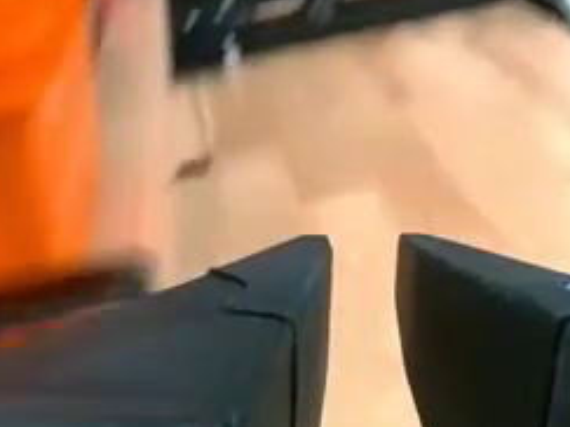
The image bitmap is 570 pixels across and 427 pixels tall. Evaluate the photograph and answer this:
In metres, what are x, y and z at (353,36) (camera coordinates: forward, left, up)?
(0.744, -0.068, 0.177)

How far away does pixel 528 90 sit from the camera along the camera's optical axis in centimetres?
57.5

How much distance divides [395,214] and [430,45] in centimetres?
29.6

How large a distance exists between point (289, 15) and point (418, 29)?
0.431 feet

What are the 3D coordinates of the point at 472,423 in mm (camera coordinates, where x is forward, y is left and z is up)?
(79, -19, -21)

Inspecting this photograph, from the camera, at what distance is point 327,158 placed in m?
0.527

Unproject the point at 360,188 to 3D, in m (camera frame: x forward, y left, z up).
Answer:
(0.484, -0.048, 0.017)

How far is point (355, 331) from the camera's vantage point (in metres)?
0.363

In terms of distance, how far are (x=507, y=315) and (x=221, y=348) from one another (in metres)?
0.029

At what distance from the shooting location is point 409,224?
43.9cm

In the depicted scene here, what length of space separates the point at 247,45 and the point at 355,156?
0.277 metres

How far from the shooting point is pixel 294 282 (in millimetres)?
72

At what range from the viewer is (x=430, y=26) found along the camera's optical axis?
73.9 centimetres

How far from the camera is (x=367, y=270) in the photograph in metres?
0.406

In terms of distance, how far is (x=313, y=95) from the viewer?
2.063ft

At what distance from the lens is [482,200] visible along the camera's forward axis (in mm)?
448
